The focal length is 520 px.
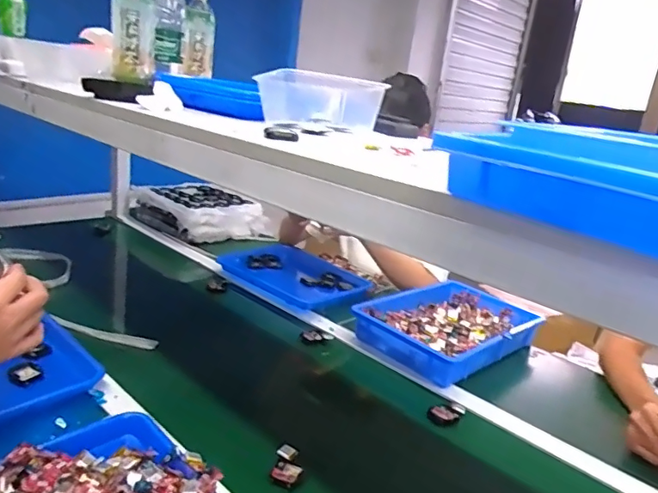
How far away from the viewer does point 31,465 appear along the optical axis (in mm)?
581

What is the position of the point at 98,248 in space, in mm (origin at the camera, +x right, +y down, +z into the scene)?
(-662, 5, 1496)

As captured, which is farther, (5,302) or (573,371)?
(573,371)

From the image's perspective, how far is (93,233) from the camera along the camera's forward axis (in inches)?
57.17

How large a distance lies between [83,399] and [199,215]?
651 mm

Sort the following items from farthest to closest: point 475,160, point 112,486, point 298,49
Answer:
point 298,49, point 112,486, point 475,160

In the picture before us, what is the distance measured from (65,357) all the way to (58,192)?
145.1 centimetres

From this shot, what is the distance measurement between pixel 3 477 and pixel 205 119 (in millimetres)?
487

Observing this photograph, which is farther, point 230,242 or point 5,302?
point 230,242

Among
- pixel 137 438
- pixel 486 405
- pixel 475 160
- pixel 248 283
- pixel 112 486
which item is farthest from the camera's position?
pixel 248 283

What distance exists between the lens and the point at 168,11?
829 millimetres

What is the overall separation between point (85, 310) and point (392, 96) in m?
1.11

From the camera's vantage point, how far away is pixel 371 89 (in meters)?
0.68

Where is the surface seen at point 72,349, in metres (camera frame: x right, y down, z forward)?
(-0.394, 0.157, 0.806)

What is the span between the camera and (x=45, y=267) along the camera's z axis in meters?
1.18

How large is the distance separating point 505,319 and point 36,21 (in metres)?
1.35

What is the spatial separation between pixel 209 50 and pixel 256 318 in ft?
1.80

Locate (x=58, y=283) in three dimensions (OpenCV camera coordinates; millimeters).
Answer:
(-551, 75, 1063)

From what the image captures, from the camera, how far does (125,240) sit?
1.53 meters

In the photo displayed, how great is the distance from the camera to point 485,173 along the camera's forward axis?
32.7cm

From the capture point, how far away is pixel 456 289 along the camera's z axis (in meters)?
1.19

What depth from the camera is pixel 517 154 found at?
0.32 meters
